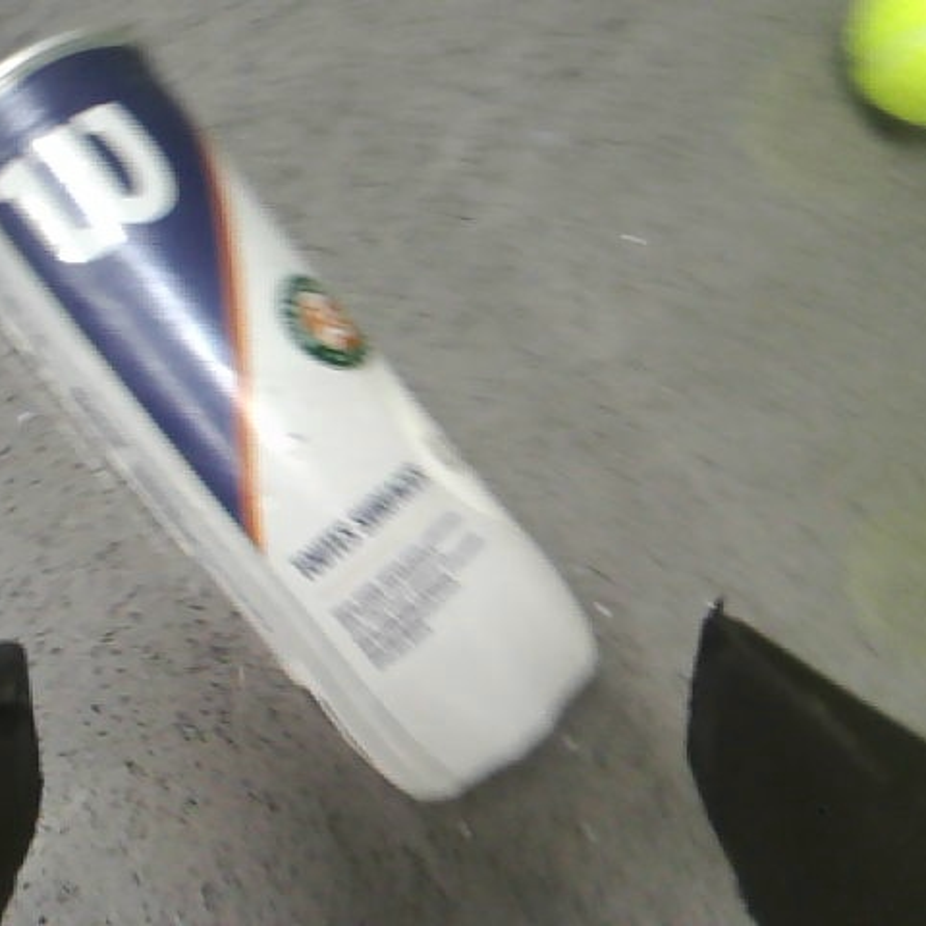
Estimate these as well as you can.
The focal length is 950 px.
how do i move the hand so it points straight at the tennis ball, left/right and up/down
right by 187 millimeters, then up by 82 millimeters
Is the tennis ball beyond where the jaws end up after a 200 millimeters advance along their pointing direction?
yes
